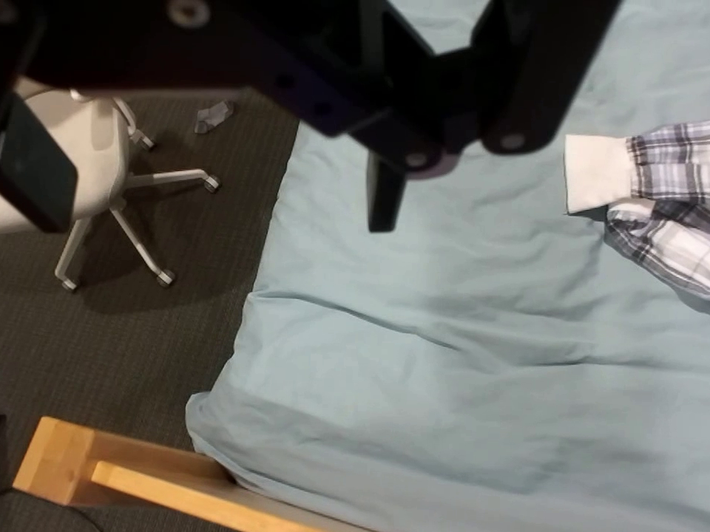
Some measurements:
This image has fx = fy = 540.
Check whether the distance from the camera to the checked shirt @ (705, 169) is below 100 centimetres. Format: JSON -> {"result": true}
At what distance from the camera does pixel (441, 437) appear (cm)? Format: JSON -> {"result_cm": 56.3}
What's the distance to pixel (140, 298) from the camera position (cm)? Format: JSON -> {"result_cm": 169.0}
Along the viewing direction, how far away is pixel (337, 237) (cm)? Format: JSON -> {"result_cm": 67.2}
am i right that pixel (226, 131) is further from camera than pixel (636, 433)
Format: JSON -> {"result": true}
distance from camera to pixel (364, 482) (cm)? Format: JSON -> {"result_cm": 56.3}
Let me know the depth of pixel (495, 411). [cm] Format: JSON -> {"result_cm": 56.3}
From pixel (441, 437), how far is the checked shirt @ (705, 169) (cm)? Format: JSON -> {"result_cm": 38.2}
